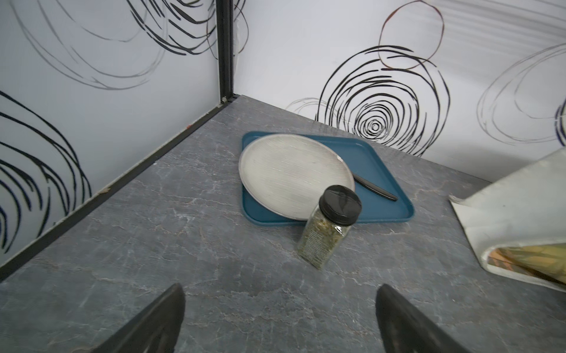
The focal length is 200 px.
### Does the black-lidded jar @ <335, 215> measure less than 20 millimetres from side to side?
No

